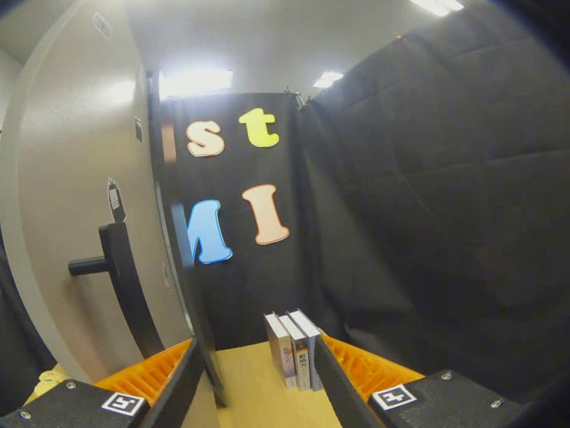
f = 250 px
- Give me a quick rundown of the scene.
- A gripper with orange fingers is reaching into a space lined with dark sheeting, where a few books stand upright on a yellowish surface. Colorful cutout letters are fixed to the back, and a large grey door-like panel with a black handle is on the left.
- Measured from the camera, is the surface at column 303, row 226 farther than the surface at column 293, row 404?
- Yes
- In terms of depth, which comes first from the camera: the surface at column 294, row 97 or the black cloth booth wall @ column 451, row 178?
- The black cloth booth wall @ column 451, row 178 is nearer the lens.
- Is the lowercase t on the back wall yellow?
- Yes, it's yellow.
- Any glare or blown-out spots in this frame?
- Yes, the overhead lights are blown out near the top of the frame.
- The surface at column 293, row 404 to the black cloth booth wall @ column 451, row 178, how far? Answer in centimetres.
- About 83.5 centimetres apart.
